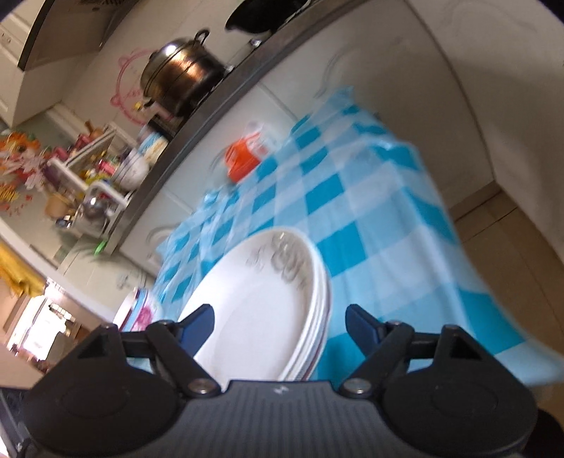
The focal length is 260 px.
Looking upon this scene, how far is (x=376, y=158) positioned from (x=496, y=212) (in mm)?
653

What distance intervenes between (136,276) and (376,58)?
3.516ft

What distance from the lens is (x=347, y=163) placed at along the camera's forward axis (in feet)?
0.992

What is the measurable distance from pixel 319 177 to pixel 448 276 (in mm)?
230

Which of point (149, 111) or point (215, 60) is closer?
point (215, 60)

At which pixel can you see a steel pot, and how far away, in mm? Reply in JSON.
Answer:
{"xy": [183, 77], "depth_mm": 596}

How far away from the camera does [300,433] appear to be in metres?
0.042

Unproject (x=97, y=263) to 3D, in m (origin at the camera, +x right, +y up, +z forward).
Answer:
(-0.697, -0.067, 0.830)

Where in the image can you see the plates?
(261, 310)

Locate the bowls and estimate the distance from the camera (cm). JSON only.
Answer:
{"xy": [140, 313], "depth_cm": 35.0}

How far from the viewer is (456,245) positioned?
17.5 centimetres

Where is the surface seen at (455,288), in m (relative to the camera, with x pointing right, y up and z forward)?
(0.106, -0.025, 0.132)

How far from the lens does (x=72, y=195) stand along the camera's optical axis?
2.155 ft

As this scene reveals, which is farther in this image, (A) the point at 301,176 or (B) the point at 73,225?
(B) the point at 73,225

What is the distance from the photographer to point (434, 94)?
17.68 inches

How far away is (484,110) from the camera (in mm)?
392

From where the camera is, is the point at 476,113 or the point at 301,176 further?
the point at 476,113

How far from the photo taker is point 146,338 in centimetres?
7.8

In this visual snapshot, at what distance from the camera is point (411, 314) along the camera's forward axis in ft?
0.465

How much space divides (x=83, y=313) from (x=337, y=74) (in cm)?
104.7
